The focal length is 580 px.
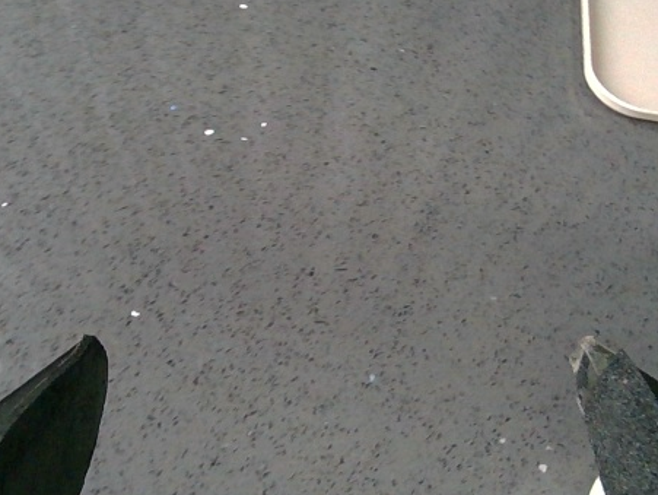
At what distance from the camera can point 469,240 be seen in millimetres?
320

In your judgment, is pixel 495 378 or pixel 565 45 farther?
pixel 565 45

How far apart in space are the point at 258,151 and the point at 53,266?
0.427 feet

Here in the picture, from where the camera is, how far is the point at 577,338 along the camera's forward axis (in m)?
0.30

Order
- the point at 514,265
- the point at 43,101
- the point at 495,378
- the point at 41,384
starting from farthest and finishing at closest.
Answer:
1. the point at 43,101
2. the point at 514,265
3. the point at 495,378
4. the point at 41,384

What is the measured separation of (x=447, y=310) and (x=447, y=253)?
32 mm

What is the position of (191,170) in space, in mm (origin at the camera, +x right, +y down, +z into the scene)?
(-79, -44, 328)

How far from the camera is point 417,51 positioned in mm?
380

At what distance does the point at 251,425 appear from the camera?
27.0 cm

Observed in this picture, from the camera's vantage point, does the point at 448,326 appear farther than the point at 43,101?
No

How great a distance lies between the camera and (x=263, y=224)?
0.32 meters

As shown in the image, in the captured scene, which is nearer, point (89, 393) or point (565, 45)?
point (89, 393)

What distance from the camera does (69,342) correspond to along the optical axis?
279 mm

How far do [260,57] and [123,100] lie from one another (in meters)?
0.09

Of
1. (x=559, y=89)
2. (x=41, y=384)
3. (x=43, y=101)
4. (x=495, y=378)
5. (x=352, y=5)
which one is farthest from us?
(x=352, y=5)

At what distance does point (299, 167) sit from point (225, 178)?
4.3 centimetres

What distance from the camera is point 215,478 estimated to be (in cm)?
25.8

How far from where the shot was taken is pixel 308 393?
279 millimetres

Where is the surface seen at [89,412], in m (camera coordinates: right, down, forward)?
(-0.038, 0.026, 0.091)

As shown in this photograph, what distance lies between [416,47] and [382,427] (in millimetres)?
241

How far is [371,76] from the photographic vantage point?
36.8cm

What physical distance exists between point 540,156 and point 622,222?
0.06 m

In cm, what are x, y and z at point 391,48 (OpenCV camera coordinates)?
(4.0, -12.9, 38.0)
